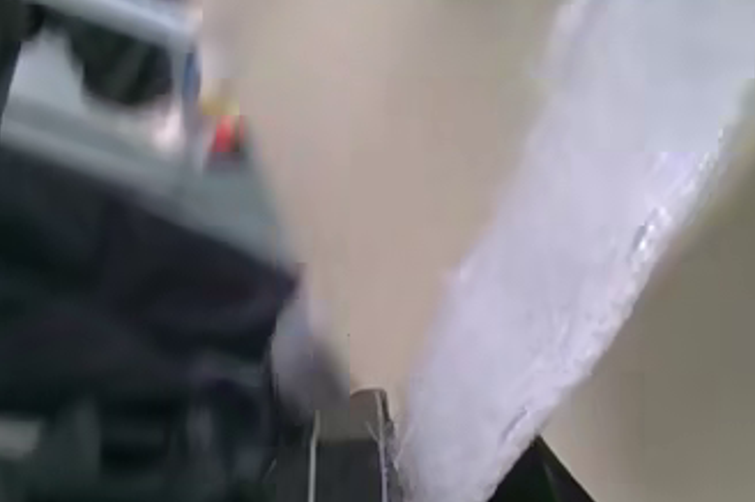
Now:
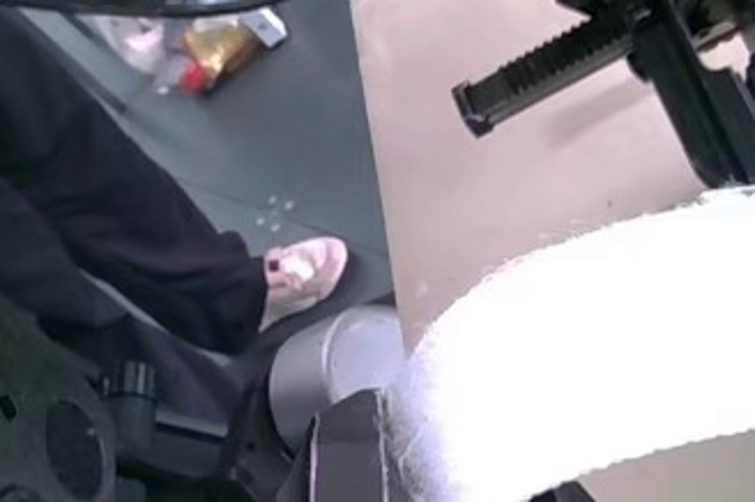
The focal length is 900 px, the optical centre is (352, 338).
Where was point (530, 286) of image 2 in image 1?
moved
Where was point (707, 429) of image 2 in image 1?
moved
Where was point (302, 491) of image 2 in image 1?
on the gripper
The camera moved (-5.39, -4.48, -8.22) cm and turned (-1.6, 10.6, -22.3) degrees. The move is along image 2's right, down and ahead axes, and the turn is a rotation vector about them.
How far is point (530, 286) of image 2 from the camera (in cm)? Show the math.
Match in image 1: it moved, so can't triangulate
Estimated depth ≈ 7.2 cm
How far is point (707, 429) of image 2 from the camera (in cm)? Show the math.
Match in image 1: it moved, so can't triangulate
Estimated depth ≈ 6.7 cm
